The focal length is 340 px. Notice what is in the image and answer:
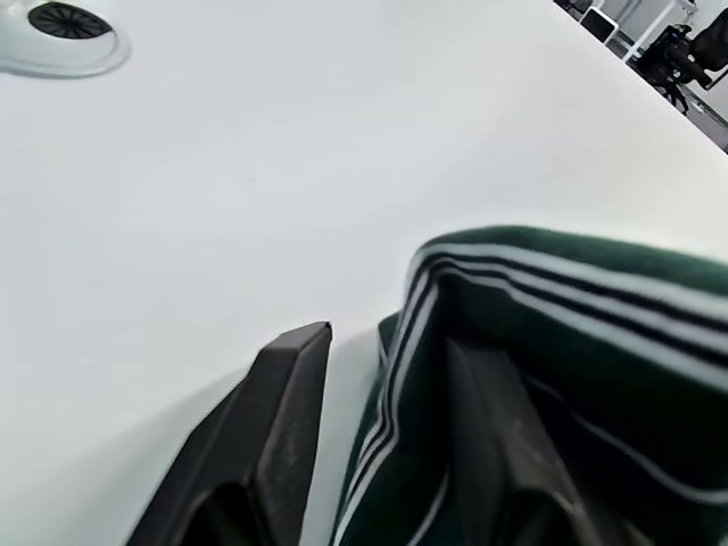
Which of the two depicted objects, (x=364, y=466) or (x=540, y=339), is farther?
(x=364, y=466)

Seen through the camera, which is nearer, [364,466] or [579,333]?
[579,333]

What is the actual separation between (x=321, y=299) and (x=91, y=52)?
15.7cm

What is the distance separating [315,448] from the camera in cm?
7.9

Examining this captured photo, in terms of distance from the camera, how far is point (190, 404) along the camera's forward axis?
0.334 feet

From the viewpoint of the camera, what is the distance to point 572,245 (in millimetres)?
69

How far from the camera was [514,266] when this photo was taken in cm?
7.3

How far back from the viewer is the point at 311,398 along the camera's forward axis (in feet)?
0.25

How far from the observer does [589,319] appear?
6.4 centimetres

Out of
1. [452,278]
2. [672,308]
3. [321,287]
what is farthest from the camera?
[321,287]

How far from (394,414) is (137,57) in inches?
8.03

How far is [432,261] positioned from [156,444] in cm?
8.9

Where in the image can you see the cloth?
(546, 342)

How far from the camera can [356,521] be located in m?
0.09

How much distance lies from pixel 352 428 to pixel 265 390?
0.05 metres

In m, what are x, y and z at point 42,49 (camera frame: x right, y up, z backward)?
(-0.143, 0.108, -0.145)

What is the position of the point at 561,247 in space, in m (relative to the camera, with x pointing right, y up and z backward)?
(0.038, 0.010, -0.069)

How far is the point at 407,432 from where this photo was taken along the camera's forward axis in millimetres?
89
